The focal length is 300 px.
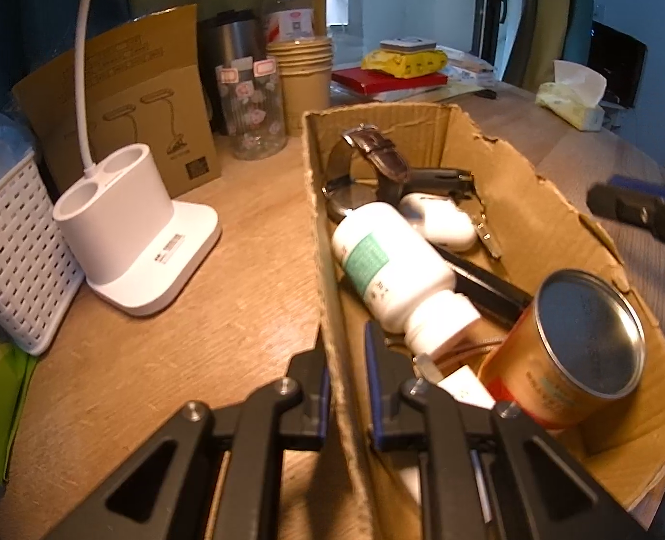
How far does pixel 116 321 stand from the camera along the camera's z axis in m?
0.161

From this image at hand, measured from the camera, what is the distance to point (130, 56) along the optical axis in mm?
140

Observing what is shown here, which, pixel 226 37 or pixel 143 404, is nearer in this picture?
pixel 143 404

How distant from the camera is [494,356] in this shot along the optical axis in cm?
10.9

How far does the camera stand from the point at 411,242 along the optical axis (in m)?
0.130

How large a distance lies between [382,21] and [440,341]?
2.605 metres

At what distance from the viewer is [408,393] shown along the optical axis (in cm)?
7.3

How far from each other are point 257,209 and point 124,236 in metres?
0.108

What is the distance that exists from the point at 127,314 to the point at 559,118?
66.7 cm

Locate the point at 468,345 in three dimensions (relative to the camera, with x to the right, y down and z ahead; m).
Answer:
(0.065, 0.037, 0.129)

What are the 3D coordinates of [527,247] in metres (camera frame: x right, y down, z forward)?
(0.113, -0.012, 0.146)

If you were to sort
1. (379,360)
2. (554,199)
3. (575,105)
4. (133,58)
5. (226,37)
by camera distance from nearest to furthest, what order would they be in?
(379,360) < (554,199) < (133,58) < (226,37) < (575,105)

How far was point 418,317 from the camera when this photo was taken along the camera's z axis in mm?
118

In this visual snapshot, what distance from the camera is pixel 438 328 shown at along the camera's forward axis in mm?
112

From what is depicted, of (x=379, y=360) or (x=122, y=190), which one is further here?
(x=122, y=190)

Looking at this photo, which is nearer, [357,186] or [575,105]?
[357,186]

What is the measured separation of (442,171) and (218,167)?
20.7 centimetres

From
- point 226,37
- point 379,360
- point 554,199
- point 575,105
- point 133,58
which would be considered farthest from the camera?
point 575,105

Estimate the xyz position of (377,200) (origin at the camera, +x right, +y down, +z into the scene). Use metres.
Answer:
(0.027, -0.041, 0.172)

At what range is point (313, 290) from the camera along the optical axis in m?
0.176

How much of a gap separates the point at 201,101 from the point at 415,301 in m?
0.239

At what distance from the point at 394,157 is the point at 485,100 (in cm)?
41.1

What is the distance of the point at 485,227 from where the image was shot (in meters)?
0.169
